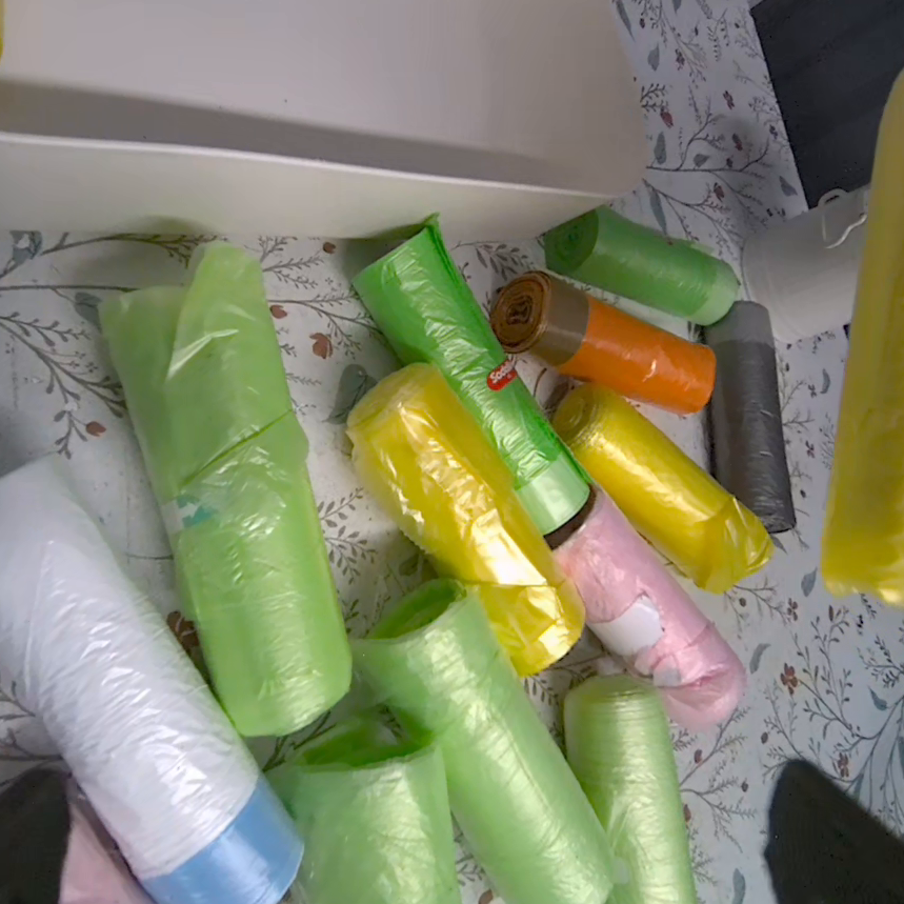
- As the camera sees it, on which side, left or right, is the white roll at (115, 691) free to be touched without a sideways swipe also catching the whole grey roll at (746, 423)?
- left
- If the white roll at (115, 691) and the pink roll at (648, 621) swapped places, which way would the white roll at (115, 691) have to move across the image, left or right?
- right
- If the arm drove the camera straight at either of the white roll at (115, 691) or the whole grey roll at (746, 423) at the same speed, which would leave less time to stop before impact?
- the white roll
- In pixel coordinates where y counts downward from the top row, which of the whole grey roll at (746, 423) or the white roll at (115, 691) has the smaller y value?
- the whole grey roll
- Sweeping sideways from the photo's centre, which direction gets you to the pink roll at (648, 621) before you hit the edge, left or right?
- right
- Rebuilding this photo as paper cutout layers, should the white roll at (115, 691) be placed behind the whole grey roll at (746, 423)?
- no
